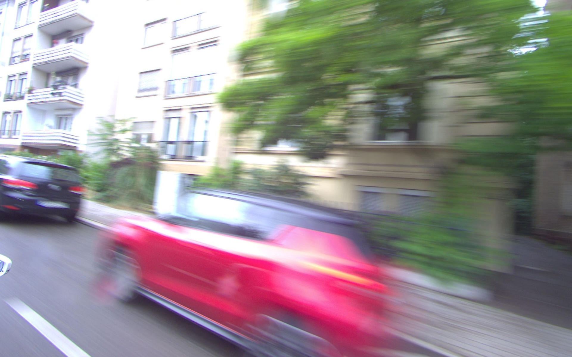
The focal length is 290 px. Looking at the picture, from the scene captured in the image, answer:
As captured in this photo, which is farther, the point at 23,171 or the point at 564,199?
the point at 564,199

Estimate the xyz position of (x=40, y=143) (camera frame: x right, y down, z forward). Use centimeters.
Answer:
(-1661, -281, 1974)

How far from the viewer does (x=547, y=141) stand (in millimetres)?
7149

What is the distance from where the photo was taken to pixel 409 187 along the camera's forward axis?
8.33 meters

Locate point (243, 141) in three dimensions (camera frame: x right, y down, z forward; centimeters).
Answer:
(-89, -90, 605)

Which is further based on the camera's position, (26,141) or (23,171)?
(26,141)

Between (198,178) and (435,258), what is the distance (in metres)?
10.1

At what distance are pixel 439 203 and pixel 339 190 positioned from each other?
3.44 meters

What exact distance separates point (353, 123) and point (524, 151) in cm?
377

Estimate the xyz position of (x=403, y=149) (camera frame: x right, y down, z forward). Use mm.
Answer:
(3376, -1040, 8539)

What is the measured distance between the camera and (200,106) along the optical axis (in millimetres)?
12878

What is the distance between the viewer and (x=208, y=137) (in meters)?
12.9

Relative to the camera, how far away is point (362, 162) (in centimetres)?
914

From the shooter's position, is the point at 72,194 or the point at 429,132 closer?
the point at 72,194

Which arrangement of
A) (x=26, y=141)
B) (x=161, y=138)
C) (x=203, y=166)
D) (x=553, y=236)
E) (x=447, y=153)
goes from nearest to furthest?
1. (x=447, y=153)
2. (x=203, y=166)
3. (x=161, y=138)
4. (x=553, y=236)
5. (x=26, y=141)

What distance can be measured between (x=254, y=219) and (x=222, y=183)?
23.8ft

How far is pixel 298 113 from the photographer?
5.09m

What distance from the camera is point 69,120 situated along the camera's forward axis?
2050 cm

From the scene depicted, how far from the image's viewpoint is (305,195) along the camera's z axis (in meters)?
9.32

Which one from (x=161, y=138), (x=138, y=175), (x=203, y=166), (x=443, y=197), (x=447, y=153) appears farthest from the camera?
(x=161, y=138)

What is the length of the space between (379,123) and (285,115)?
2089 millimetres

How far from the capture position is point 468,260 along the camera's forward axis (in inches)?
199

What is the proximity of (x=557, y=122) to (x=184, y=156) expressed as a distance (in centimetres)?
1236
